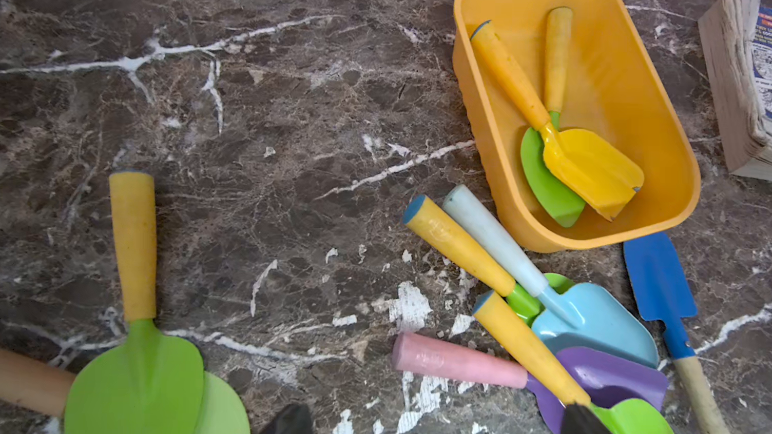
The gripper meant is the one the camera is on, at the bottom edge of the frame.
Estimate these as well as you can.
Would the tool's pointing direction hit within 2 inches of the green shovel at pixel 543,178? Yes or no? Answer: No
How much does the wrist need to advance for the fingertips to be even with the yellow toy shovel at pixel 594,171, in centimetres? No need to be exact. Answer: Roughly 24 centimetres
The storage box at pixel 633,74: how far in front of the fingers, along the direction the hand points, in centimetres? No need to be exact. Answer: Roughly 27 centimetres
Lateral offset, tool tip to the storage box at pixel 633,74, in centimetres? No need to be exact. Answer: Right: 18 centimetres
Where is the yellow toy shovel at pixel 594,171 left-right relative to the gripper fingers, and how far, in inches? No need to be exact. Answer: Right: 6 inches
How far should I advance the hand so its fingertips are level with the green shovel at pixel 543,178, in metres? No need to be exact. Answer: Roughly 0.23 metres
